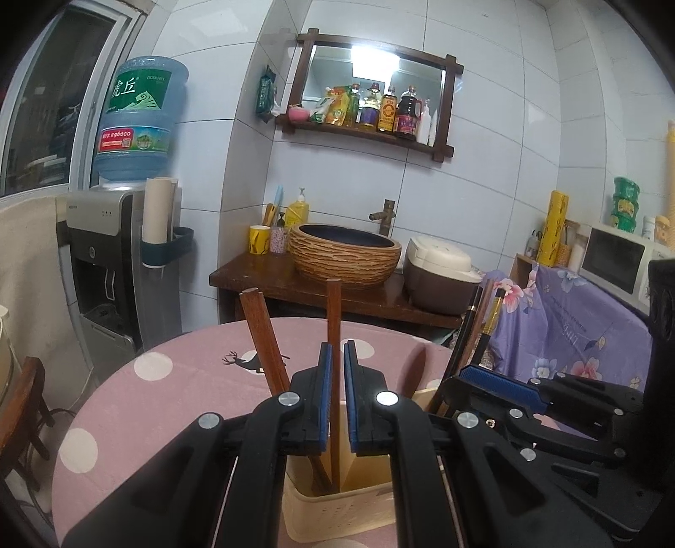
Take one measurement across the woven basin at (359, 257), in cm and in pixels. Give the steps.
Real size ≈ 34.7 cm
Opposite edges: (288, 245), (395, 267)
Size in pixels = √((395 − 288)² + (267 − 245)²) = 109 px
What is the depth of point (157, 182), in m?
0.482
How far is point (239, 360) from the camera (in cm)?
40.2
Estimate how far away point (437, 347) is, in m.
0.551
